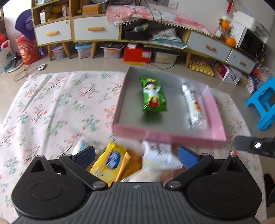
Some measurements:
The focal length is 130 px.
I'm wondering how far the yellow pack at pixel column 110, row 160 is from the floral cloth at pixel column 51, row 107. 20.2 cm
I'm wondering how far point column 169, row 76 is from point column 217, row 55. 97.2 cm
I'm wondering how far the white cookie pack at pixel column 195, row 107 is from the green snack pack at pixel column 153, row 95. 11.7 cm
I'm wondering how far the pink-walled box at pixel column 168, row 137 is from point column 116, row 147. 9.6 cm
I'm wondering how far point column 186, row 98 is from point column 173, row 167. 21.2 cm
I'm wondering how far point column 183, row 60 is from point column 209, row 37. 37.8 cm
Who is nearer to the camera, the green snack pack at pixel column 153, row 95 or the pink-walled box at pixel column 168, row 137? the pink-walled box
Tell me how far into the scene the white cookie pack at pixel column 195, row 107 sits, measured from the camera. 29.6 cm
